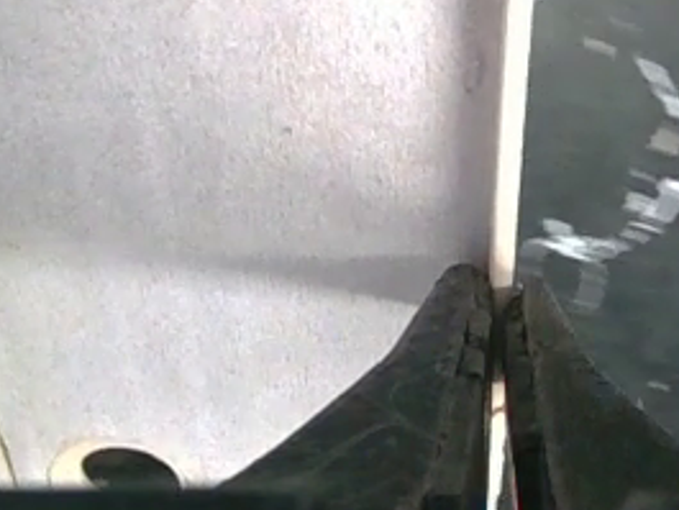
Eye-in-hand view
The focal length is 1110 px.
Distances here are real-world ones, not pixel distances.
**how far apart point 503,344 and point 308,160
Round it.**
4 cm

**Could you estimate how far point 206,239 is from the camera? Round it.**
16 cm

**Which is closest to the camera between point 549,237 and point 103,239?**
point 103,239

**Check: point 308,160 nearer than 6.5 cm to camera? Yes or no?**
no

